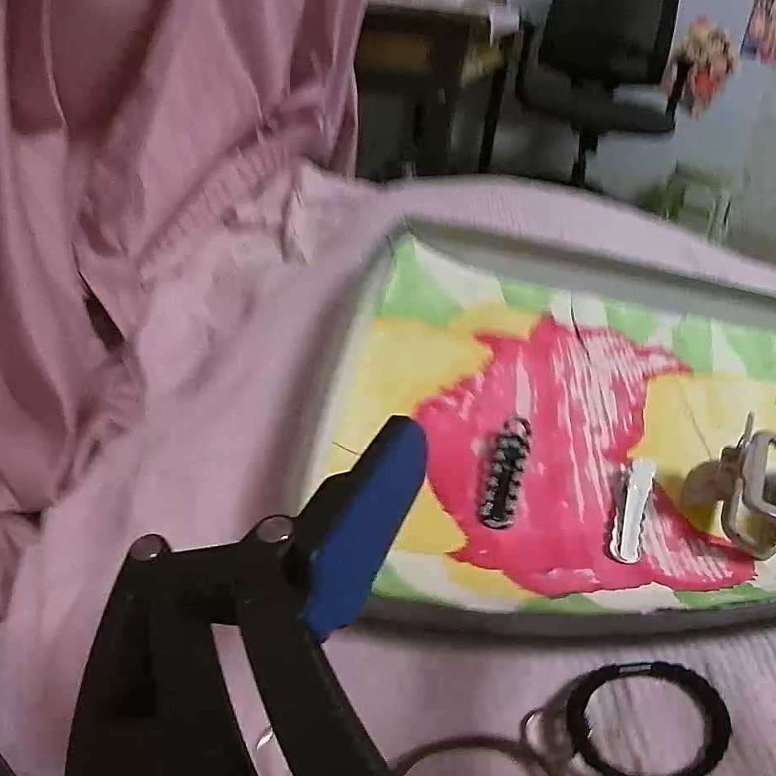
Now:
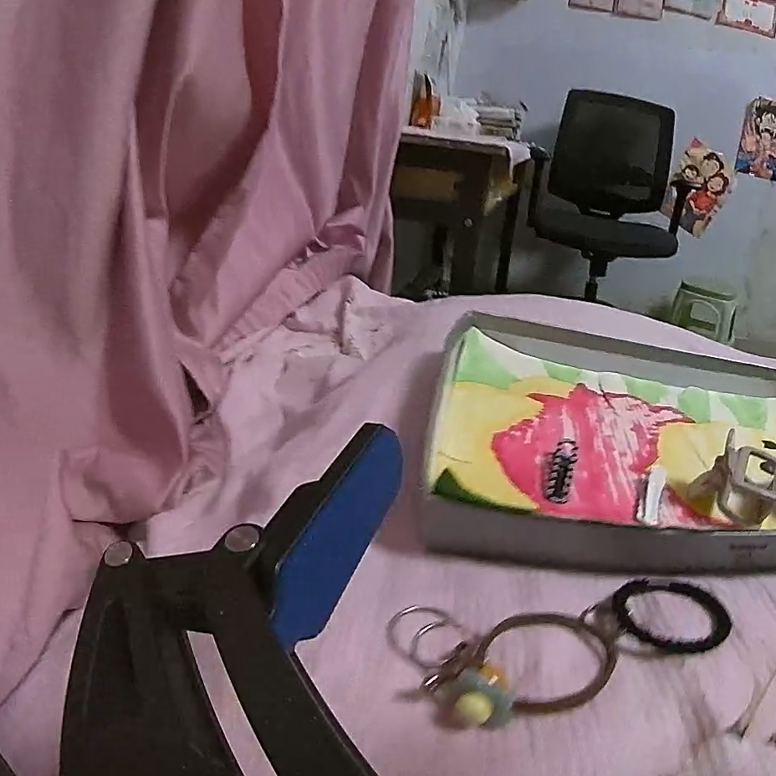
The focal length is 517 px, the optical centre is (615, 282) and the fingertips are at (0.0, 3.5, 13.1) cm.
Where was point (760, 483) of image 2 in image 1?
out of view
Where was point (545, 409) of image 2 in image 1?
[495, 358]
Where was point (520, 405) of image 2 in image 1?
[461, 352]
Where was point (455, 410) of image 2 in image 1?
[369, 363]
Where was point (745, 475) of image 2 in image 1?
[762, 487]
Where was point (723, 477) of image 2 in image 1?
[732, 482]
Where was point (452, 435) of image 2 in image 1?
[360, 407]
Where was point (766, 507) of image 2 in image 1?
out of view
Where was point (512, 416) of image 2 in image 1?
[448, 369]
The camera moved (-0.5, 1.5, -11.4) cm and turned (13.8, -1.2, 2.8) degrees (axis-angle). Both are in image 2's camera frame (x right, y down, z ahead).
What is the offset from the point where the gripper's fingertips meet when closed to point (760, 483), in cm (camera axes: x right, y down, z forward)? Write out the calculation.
Same point in image 1: out of view, so can't triangulate
Estimated depth: about 29.5 cm
Right of the camera: about 9.0 cm
Down from the camera: about 12.5 cm
Offset = (right, down, depth) - fingertips = (9.0, 12.5, 29.5) - (0.0, 3.5, 13.1) = (9.0, 9.0, 16.4) cm
Would closing now pinch that exact spot? no
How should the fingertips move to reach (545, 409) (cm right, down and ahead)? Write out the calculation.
Same point in image 1: (495, 358)
Lens distortion: small
Without the rotation = (495, 358) rotated by (-13.8, 1.2, -2.8) degrees = (506, 498)
Shift in y = 498 - 409 = 89 px
Pixels from centre = 498 - 282 = 216 px
Depth = (focal length * move down - pixels from centre * move ahead) / shift = (517 * 1.5 - 216 * (-11.4)) / 89 = (775.5 - (-2462.4)) / 89 = 3237.9 / 89 = 36.4 cm
Right of the camera: about -5.1 cm
Down from the camera: about 9.2 cm
Offset = (right, down, depth) - fingertips = (-5.1, 9.2, 36.4) - (0.0, 3.5, 13.1) = (-5.1, 5.7, 23.3) cm
Would closing now pinch that exact spot? no
